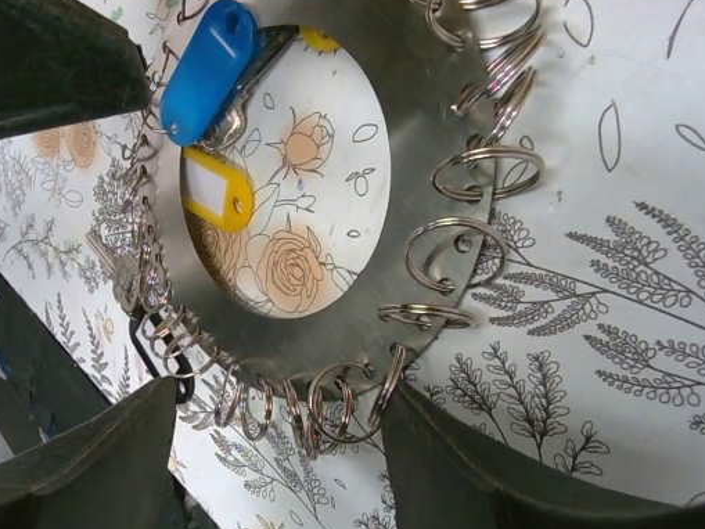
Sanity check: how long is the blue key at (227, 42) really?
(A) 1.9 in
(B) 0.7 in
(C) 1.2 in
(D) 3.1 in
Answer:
(A) 1.9 in
